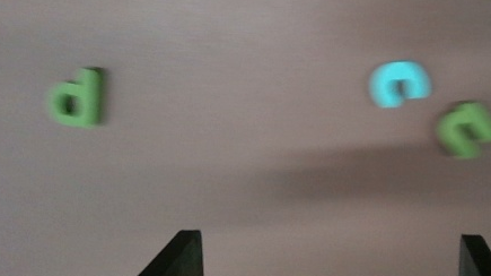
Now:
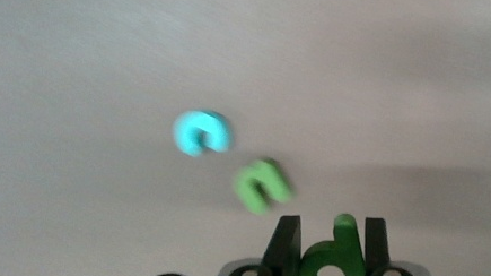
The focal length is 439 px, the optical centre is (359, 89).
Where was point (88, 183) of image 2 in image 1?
[233, 140]
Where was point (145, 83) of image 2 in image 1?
[282, 29]
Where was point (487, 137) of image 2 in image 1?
out of view
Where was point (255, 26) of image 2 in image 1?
out of view
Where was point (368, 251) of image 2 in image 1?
on the gripper
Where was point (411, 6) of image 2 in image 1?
out of view
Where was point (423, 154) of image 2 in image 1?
out of view
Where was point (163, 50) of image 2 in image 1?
out of view
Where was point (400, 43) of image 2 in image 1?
out of view
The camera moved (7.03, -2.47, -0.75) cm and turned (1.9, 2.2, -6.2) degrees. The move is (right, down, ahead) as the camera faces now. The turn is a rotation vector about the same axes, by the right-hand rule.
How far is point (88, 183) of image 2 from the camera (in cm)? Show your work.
Match in image 1: (233, 140)
Lens distortion: small
With the camera's turn undone = (233, 140) rotated by (-1.9, -2.2, 6.2) degrees = (208, 140)
Disparity in x = 208 − 88 = 120 px
Pixels from centre = 208 − 359 = -151 px
Depth = (focal length × move right − pixels from centre × move ahead) ÷ disparity = (439 × 7.03 − (-151) × (-0.75)) ÷ 120 = (3086.17 − 113.25) ÷ 120 = 2972.92 ÷ 120 = 24.8 cm
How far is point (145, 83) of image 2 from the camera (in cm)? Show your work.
Match in image 1: (282, 29)
Lens distortion: small
With the camera's turn undone = (282, 29) rotated by (-1.9, -2.2, 6.2) degrees = (271, 34)
Disparity in x = 271 − 145 = 126 px
Pixels from centre = 271 − 359 = -88 px
Depth = (focal length × move right − pixels from centre × move ahead) ÷ disparity = (439 × 7.03 − (-88) × (-0.75)) ÷ 126 = (3086.17 − 66) ÷ 126 = 3020.17 ÷ 126 = 24.0 cm
